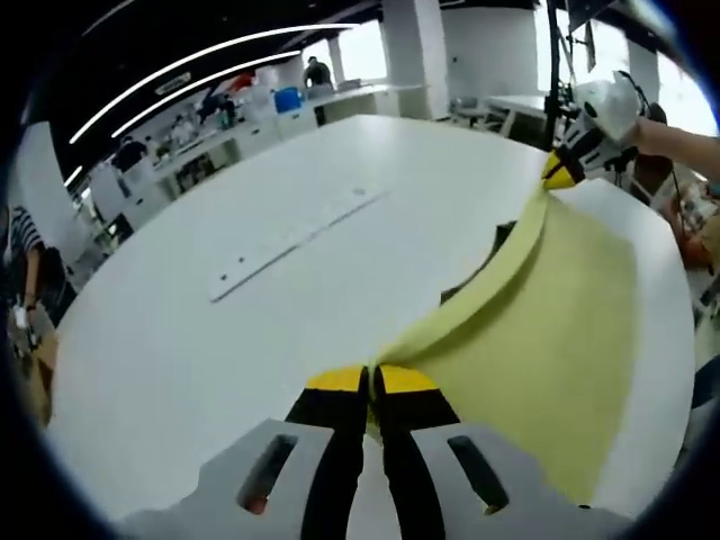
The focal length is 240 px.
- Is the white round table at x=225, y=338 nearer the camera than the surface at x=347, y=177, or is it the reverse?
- The white round table at x=225, y=338
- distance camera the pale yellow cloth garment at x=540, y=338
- Approx. 15.1 cm
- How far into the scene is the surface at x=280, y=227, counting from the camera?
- Approx. 31.5 cm
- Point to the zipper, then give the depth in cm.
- I'd need a view that shows the zipper, and this one doesn't.
